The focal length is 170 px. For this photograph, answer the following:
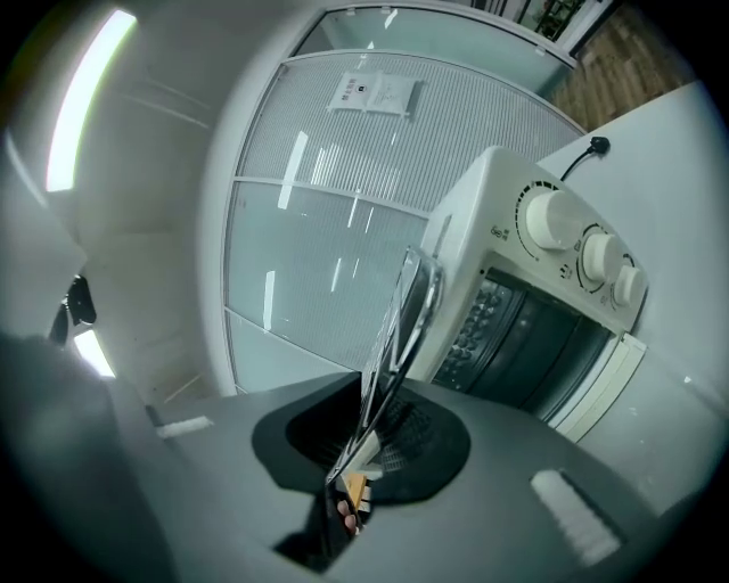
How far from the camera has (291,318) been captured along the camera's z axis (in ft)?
3.695

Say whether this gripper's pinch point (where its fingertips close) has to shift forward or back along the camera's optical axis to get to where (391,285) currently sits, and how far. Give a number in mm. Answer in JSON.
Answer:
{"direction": "forward", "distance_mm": 829}

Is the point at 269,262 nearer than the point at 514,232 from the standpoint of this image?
No

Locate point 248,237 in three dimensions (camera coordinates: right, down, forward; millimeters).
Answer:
(-823, -368, 1035)

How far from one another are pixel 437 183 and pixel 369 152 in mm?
396

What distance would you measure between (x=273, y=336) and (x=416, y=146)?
1.546m

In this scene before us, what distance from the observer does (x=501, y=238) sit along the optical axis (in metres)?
0.088

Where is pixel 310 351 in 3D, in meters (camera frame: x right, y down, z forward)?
(-0.407, 0.442, 1.168)

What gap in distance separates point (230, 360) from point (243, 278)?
3.318 ft

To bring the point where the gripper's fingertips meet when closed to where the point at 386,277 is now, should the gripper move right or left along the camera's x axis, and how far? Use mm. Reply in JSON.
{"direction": "right", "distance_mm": 115}

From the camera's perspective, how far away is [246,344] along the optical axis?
1.311 m

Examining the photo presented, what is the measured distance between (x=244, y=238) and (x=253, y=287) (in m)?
0.360

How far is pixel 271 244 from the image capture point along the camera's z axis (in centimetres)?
101.4

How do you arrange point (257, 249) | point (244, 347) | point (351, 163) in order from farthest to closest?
1. point (244, 347)
2. point (257, 249)
3. point (351, 163)

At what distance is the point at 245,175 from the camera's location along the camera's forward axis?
92.4 cm

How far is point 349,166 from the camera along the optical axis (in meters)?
0.809

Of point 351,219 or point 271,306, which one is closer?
point 351,219

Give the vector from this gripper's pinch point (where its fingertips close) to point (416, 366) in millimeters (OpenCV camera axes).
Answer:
(46, 7, 21)

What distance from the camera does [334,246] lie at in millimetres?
939

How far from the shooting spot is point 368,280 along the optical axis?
954 millimetres

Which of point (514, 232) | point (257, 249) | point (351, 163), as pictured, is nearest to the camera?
point (514, 232)

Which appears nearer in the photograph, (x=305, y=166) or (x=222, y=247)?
(x=305, y=166)

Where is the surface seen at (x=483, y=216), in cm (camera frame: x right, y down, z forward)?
(7.0, -4.4, 8.8)

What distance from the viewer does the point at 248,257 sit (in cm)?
107.5

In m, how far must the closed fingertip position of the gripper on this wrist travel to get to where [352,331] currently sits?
0.979

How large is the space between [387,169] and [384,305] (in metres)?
0.741

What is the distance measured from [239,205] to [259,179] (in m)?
0.246
